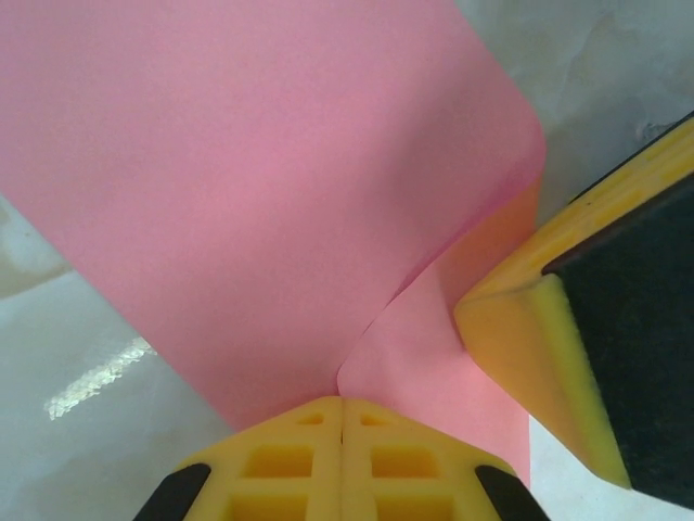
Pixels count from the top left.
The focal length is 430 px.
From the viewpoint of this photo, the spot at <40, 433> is 8.5 cm away.
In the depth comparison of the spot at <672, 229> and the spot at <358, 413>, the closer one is the spot at <672, 229>.
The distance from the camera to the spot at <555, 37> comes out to 10.0 cm.
